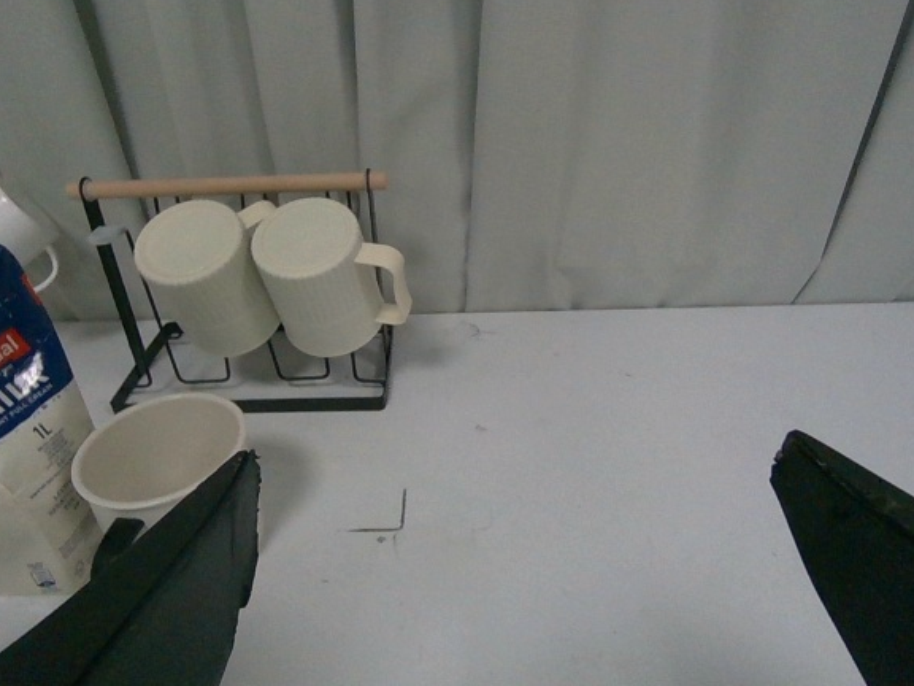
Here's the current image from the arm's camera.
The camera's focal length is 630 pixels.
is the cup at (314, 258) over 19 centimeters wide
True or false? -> False.
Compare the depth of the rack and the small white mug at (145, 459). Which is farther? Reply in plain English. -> The more distant is the rack.
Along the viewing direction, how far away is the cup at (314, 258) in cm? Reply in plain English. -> The camera is 41.7 centimeters from the cup at (314, 258).
